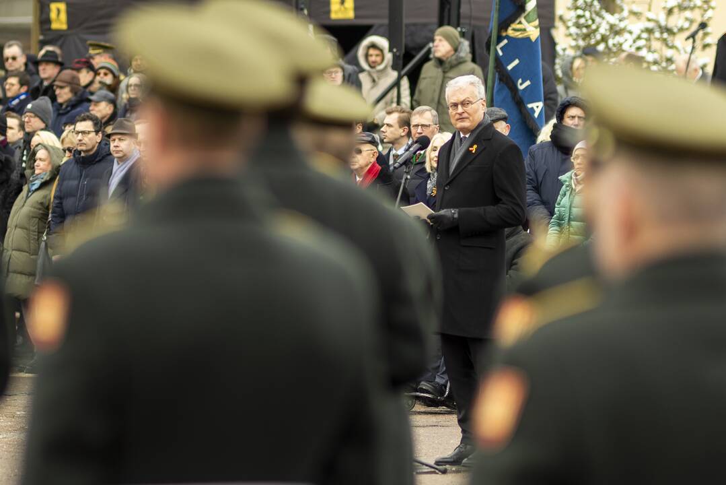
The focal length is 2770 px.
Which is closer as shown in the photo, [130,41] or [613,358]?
[613,358]

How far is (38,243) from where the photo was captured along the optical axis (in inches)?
880

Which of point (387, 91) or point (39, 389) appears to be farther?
point (387, 91)

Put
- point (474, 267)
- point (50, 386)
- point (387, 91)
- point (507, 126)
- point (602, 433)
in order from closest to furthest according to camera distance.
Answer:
1. point (602, 433)
2. point (50, 386)
3. point (474, 267)
4. point (507, 126)
5. point (387, 91)

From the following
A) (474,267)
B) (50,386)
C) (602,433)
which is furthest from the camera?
(474,267)

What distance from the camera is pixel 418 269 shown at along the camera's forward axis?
7.49m

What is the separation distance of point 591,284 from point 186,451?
4.05 feet

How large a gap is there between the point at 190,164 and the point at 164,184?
0.11m

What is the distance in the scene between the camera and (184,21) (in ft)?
15.1

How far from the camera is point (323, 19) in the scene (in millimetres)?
32750

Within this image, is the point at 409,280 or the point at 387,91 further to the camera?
the point at 387,91

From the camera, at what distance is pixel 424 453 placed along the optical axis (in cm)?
1487

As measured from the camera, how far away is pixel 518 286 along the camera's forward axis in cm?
715

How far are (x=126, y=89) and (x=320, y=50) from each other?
1964cm

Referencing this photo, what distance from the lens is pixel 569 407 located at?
3645mm

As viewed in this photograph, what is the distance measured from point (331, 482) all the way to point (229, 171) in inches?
26.6

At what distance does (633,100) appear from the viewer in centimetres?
401

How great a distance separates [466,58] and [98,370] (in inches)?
778

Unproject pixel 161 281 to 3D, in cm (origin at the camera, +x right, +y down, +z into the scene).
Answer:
(-32, 6, 437)

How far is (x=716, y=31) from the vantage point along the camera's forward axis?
48.8 metres

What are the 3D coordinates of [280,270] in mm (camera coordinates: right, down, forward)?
(-133, 45, 4473)

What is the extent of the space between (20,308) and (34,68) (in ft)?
29.4

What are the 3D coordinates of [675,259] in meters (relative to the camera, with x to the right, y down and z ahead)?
(0.43, 0.02, 3.80)
